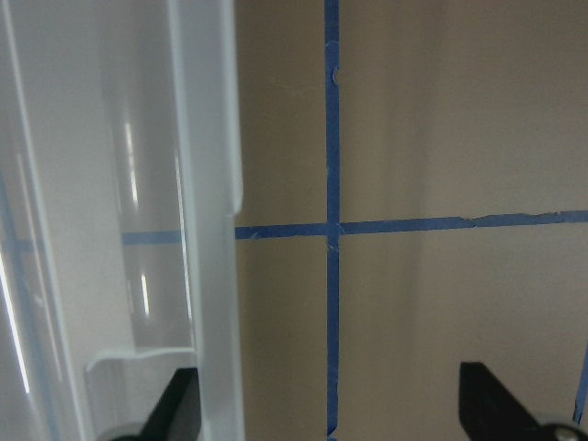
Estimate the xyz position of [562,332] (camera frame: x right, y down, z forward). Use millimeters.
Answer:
(239, 100, 382)

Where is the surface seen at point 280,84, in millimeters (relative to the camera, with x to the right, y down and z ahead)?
(-11, -96, 303)

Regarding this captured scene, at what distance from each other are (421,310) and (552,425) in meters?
0.26

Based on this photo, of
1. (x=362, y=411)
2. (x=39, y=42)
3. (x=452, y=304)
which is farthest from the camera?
(x=362, y=411)

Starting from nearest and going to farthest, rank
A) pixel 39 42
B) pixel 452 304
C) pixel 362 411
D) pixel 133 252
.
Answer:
pixel 39 42 < pixel 133 252 < pixel 452 304 < pixel 362 411

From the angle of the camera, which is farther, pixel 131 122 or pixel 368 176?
pixel 368 176

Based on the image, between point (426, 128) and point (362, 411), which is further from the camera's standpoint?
point (362, 411)

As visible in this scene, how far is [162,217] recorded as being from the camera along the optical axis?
1.060 feet

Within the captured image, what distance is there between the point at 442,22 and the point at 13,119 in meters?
0.31

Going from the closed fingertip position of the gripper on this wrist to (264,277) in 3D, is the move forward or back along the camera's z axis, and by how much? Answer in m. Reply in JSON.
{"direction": "forward", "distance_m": 0.184}

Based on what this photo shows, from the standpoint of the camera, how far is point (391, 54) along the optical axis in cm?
30.2

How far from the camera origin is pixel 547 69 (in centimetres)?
31.3

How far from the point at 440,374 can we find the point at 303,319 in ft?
0.45

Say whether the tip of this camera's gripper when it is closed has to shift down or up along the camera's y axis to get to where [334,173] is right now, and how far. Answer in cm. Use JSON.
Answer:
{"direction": "up", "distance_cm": 9.4}

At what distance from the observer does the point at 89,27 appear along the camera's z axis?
0.28 m

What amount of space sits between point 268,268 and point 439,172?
0.503ft

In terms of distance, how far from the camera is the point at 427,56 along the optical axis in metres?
0.30

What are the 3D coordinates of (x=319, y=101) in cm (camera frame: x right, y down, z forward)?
(1.7, -8.6, 30.8)

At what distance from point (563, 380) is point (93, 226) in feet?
1.43

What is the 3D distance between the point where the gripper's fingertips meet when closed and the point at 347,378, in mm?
236

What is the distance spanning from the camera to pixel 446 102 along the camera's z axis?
315mm

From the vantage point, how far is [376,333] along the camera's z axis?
1.204 ft

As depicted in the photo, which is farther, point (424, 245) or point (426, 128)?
point (424, 245)

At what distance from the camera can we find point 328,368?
37.4 centimetres

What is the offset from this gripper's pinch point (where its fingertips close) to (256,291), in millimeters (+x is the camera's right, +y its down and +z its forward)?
(-44, 0, 187)

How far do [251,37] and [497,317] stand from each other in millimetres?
305

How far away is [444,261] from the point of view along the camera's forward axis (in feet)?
1.16
